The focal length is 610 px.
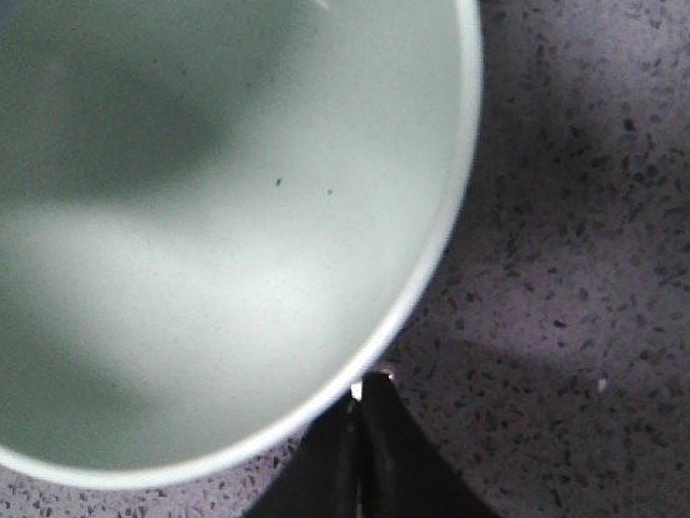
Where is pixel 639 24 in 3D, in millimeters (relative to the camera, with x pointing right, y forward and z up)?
(67, 140, 53)

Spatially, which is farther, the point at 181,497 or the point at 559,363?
the point at 181,497

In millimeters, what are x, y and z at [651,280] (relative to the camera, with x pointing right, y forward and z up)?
(67, 135, -5)

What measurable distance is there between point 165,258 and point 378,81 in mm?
70

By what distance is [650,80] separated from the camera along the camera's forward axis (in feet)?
0.453

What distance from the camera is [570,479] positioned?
0.137 m

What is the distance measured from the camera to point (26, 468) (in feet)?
0.355

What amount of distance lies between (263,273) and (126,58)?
0.070 metres

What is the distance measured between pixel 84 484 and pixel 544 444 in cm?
9.5

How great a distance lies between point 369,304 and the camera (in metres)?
0.118

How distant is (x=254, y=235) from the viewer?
6.21 inches

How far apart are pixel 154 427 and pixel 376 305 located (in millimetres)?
51

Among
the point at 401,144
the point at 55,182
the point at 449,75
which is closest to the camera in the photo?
the point at 449,75

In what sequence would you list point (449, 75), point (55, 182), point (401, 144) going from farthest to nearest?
point (55, 182)
point (401, 144)
point (449, 75)

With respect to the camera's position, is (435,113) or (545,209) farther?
(545,209)

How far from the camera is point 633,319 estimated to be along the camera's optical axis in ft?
0.445

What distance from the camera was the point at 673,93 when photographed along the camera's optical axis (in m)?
0.137

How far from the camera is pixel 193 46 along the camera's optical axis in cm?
16.6

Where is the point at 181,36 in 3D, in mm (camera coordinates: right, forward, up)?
(-44, 166, 59)

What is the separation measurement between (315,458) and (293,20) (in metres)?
0.114

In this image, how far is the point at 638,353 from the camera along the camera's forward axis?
0.442 ft
